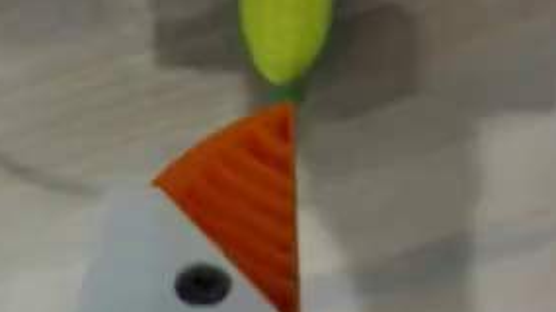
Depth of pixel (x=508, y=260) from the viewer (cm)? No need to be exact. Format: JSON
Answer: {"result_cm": 33}
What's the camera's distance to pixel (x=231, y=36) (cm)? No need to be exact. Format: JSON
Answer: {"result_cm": 28}
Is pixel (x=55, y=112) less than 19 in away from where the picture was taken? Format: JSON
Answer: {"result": true}
